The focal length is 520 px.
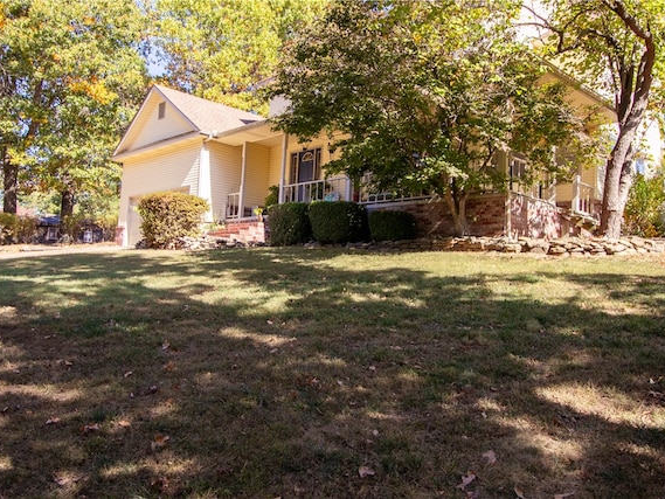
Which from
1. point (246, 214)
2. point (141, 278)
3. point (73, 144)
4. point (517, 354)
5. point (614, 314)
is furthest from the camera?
point (73, 144)

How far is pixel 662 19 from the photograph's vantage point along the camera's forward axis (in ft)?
28.7

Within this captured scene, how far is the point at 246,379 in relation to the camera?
12.4 ft

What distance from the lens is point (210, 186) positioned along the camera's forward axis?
17.4 meters

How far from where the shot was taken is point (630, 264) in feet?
25.5

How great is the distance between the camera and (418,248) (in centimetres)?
1072

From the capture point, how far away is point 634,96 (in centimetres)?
1058

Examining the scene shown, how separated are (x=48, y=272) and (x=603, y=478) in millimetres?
8515

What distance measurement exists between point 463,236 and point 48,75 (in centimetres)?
1887

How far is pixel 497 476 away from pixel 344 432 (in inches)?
34.6

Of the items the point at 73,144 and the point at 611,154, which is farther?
the point at 73,144

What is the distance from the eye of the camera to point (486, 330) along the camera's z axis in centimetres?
471

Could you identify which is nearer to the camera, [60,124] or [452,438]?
[452,438]

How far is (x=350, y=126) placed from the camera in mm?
10118

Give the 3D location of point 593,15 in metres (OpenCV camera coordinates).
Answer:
(5.57, -5.00, 11.07)

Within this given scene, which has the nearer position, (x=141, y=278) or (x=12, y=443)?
(x=12, y=443)

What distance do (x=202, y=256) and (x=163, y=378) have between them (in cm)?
720

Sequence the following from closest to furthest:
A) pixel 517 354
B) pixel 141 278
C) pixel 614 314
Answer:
pixel 517 354 → pixel 614 314 → pixel 141 278

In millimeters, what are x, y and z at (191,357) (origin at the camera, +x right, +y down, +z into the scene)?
(-1158, 880, 4227)

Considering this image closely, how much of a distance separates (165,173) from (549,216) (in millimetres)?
13486

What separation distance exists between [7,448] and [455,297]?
448 cm

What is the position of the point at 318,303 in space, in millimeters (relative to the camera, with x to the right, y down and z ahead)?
(-160, 613, 5890)

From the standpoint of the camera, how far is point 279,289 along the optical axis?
673cm
